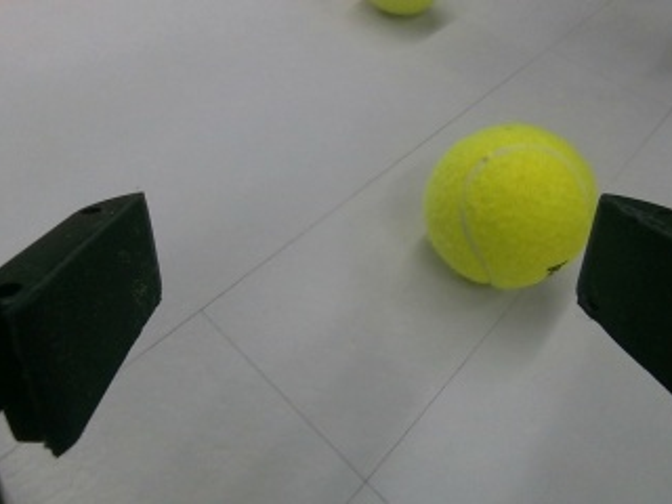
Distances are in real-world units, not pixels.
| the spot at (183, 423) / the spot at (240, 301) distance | 5 centimeters |
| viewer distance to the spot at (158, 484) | 15 centimeters |
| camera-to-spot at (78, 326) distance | 7 centimeters |
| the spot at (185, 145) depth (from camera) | 24 centimeters |
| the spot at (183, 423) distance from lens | 16 centimeters |
